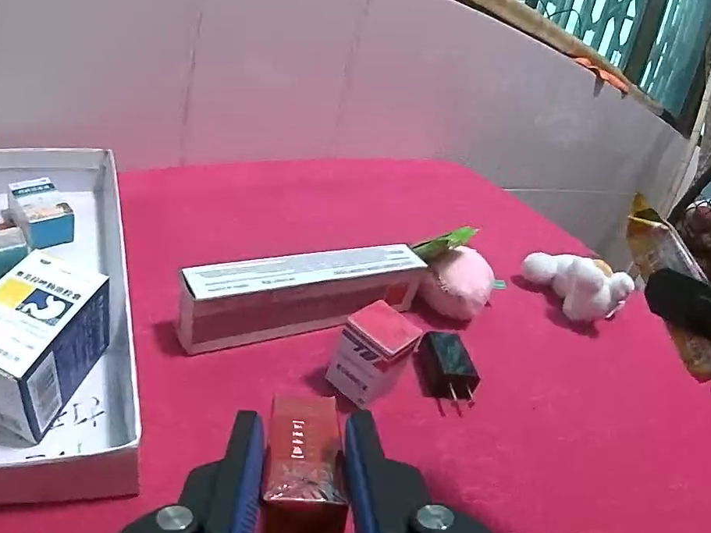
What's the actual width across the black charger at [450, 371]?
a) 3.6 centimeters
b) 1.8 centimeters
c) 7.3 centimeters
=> a) 3.6 centimeters
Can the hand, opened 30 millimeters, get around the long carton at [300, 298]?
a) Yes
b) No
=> b) No
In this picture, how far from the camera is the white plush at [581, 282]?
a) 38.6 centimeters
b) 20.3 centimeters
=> a) 38.6 centimeters
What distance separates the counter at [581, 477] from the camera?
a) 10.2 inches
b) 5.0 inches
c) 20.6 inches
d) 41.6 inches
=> a) 10.2 inches
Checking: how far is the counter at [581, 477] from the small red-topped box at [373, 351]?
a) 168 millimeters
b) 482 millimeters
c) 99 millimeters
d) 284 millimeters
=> a) 168 millimeters
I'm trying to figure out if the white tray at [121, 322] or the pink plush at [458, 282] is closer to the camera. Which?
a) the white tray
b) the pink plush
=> a) the white tray
